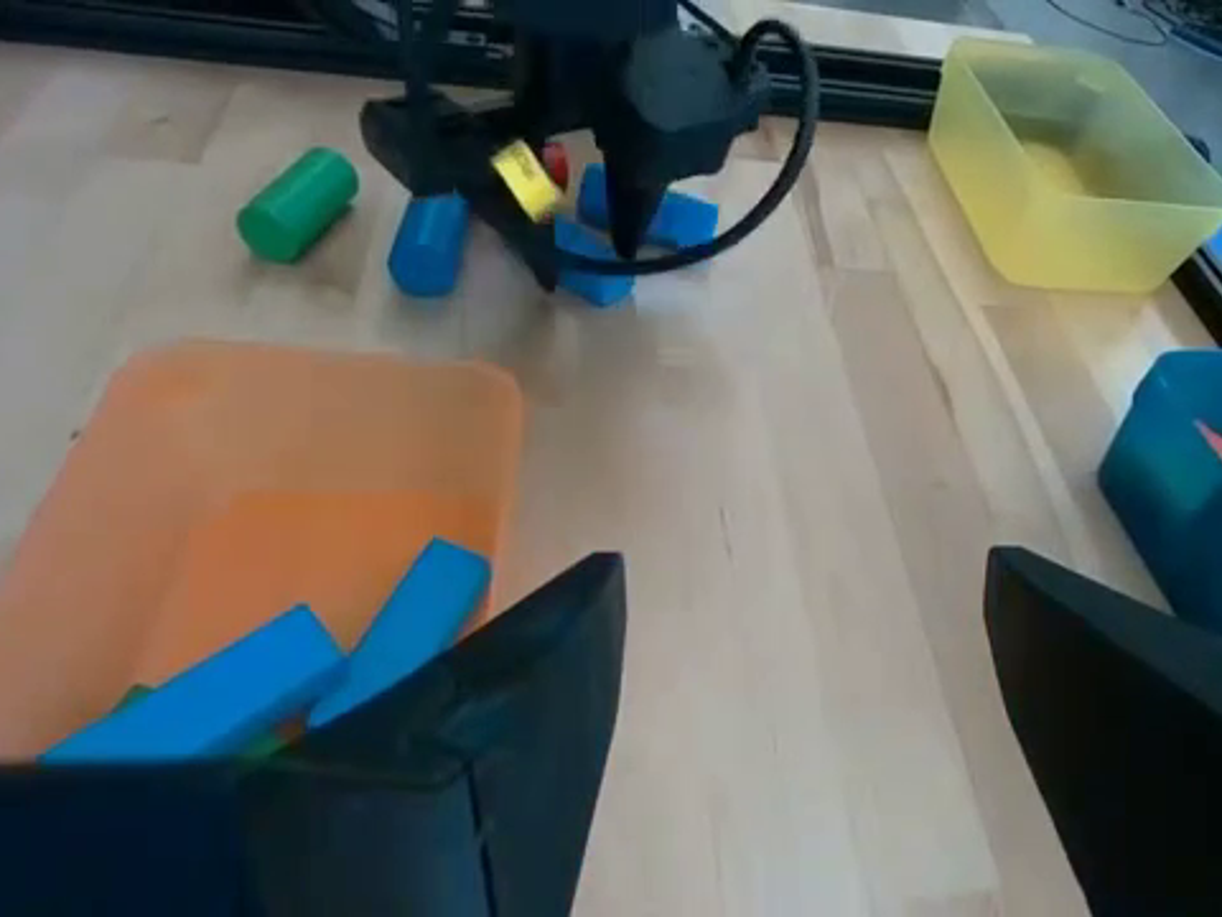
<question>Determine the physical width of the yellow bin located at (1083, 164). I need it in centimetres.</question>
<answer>I'd say 20.1 centimetres.</answer>
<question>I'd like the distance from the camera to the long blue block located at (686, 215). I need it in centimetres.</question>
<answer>I'd say 44.0 centimetres.</answer>
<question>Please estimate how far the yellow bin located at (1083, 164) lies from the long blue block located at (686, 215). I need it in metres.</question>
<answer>Looks like 0.322 metres.</answer>
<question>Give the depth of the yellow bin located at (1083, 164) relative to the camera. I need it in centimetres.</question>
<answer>The yellow bin located at (1083, 164) sits about 58.3 centimetres away.</answer>
